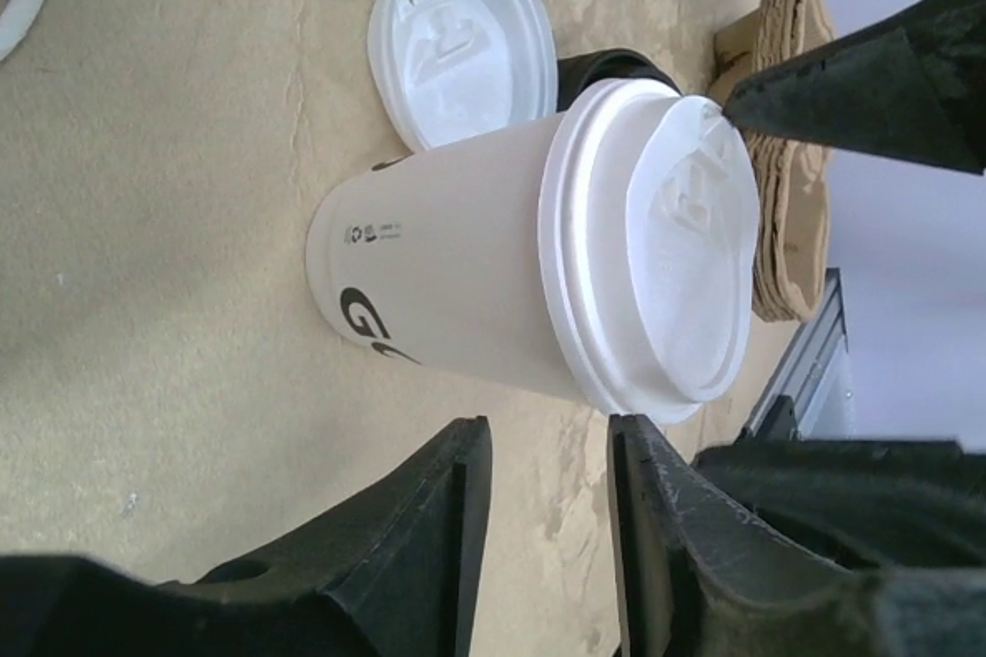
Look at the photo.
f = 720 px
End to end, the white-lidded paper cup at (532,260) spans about 12.1 centimetres.
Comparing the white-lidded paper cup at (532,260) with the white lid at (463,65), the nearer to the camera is the white-lidded paper cup.
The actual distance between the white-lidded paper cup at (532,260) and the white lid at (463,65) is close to 14.4 centimetres.
